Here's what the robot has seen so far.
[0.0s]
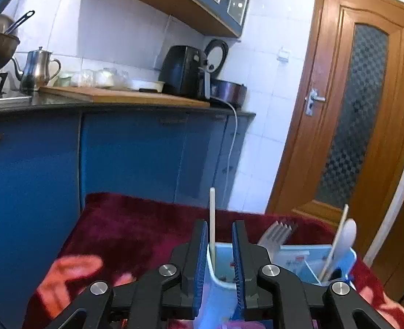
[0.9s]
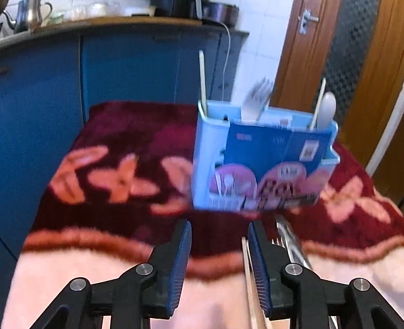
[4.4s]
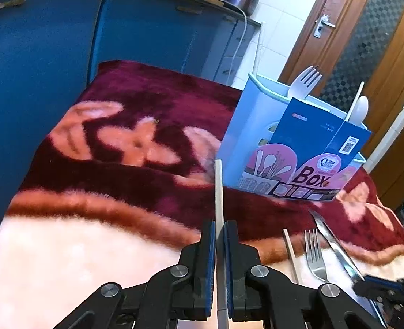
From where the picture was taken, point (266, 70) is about 144.5cm away.
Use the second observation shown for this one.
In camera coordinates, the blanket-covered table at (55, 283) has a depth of 16.1cm.
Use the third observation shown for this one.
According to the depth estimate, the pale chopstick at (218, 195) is 14.3cm from the camera.
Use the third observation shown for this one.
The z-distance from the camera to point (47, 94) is 41.5cm.
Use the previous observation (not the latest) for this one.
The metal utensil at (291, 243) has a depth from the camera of 23.5cm.
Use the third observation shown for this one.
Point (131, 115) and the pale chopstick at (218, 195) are 20.0cm apart.
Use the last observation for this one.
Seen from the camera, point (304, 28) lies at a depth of 116.3cm.
